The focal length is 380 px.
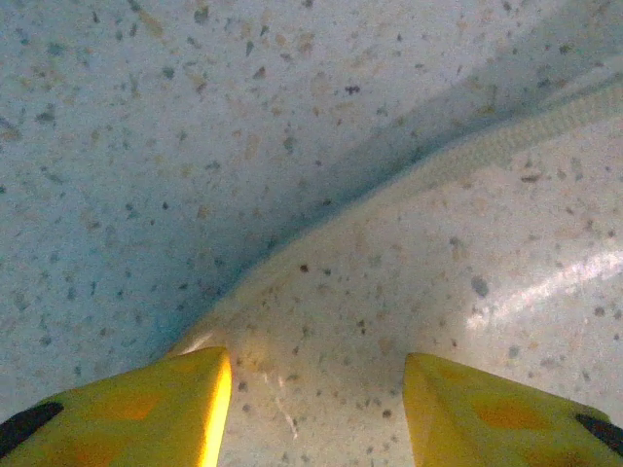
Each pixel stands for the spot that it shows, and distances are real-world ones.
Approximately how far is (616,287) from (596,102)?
0.043m

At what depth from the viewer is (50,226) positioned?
0.089m

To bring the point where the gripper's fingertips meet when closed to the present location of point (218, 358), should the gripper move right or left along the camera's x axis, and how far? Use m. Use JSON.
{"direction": "left", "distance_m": 0.022}

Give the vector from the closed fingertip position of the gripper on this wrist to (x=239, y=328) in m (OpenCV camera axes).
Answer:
(-0.019, -0.010, 0.001)

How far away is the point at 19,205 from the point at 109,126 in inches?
1.18

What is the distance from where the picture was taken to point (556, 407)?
65 mm

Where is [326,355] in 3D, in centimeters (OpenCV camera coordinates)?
(0.4, 3.1, 9.5)

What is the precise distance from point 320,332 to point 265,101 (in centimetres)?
5.5

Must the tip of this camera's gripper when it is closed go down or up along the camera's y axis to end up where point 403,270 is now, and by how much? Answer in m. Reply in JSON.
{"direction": "up", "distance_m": 0.025}

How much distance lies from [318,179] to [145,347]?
0.062 meters

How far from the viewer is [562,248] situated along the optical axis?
86 mm

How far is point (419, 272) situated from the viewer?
8.9cm

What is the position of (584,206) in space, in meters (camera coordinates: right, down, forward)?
(0.061, -0.006, 0.083)

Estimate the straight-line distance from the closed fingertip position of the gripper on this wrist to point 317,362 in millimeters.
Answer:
3

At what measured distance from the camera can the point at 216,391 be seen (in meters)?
0.085

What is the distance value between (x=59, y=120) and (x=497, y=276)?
0.105m

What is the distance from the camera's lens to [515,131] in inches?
3.14

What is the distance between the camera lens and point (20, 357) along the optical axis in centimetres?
9.9

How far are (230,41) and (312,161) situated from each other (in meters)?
0.030

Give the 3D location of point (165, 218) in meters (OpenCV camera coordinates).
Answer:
(-0.034, -0.003, 0.088)

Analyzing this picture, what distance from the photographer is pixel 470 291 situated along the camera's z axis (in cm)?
8.9

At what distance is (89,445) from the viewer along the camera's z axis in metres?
0.060
